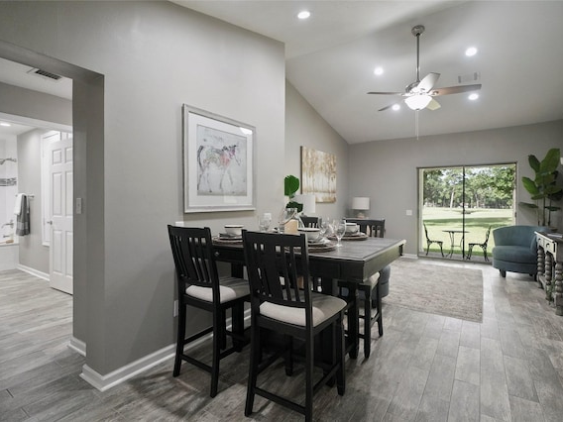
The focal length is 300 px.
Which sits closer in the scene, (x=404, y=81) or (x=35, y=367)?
(x=35, y=367)

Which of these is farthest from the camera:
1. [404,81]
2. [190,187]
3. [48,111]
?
[404,81]

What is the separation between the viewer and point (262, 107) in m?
3.39

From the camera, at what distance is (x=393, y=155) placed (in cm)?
722

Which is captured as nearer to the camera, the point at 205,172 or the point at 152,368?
the point at 152,368

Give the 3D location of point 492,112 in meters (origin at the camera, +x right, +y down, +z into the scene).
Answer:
(3.92, -1.84, 5.55)

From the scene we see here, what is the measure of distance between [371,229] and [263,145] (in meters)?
1.53

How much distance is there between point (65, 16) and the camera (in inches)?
71.9

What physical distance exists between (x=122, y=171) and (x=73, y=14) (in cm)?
99

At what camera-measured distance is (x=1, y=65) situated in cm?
293

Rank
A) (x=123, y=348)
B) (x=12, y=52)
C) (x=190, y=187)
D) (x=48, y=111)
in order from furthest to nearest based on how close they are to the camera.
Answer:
(x=48, y=111) → (x=190, y=187) → (x=123, y=348) → (x=12, y=52)

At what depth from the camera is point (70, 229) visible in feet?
13.2

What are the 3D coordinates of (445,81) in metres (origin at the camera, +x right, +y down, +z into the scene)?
(2.63, -2.08, 4.79)

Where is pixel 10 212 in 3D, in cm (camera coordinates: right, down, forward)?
(-567, 3, 630)

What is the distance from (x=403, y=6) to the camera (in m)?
3.19

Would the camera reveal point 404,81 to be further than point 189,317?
Yes

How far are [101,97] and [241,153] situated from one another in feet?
4.44

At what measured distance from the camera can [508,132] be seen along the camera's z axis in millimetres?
5989

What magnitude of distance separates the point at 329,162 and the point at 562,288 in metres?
4.30

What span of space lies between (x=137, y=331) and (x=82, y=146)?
1425mm

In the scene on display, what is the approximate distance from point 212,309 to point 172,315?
0.68 m

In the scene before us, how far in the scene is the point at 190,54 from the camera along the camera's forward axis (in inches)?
103

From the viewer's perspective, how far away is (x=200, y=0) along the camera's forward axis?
255cm
